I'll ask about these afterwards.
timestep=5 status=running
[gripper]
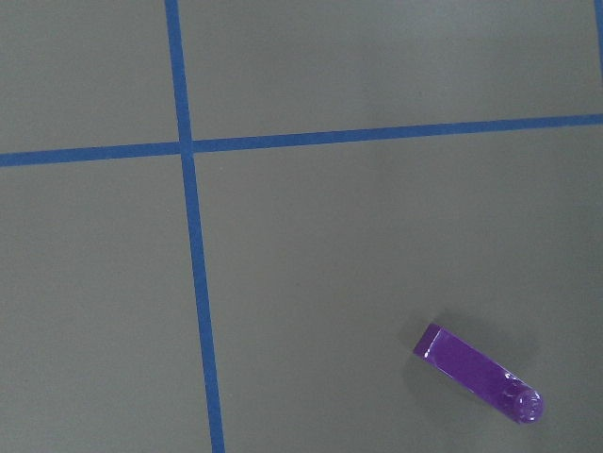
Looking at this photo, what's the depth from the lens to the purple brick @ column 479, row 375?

36.3 centimeters.

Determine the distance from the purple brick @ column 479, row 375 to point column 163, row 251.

27.6 centimeters.

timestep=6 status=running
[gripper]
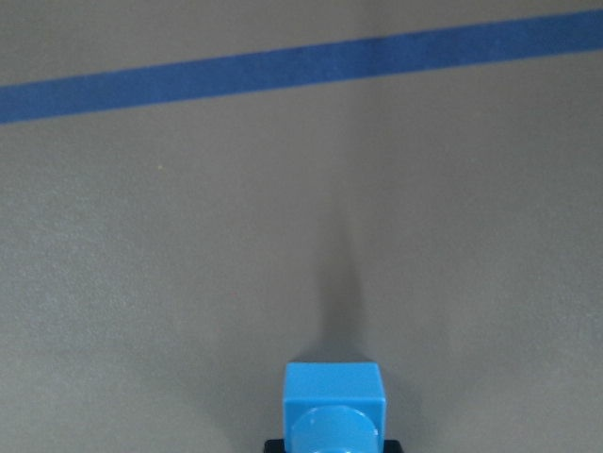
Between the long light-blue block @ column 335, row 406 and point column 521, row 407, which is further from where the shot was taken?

Point column 521, row 407.

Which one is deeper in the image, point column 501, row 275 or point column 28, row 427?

Point column 28, row 427.

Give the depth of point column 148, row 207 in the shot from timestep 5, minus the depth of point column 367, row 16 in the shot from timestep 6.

22.5 centimeters.

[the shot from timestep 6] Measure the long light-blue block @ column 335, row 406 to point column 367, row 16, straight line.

11.2 centimeters.

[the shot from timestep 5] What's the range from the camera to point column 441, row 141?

38.7 centimeters.

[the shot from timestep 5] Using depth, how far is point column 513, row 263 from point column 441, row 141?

12.9 centimeters.

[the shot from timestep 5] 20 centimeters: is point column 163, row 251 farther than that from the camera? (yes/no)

Yes.

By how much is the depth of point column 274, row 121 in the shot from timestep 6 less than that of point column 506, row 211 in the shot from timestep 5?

26.8 centimeters.

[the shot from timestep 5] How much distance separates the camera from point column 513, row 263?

39.7 centimeters.

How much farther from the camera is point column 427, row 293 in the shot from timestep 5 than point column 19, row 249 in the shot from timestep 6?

23.8 centimeters.

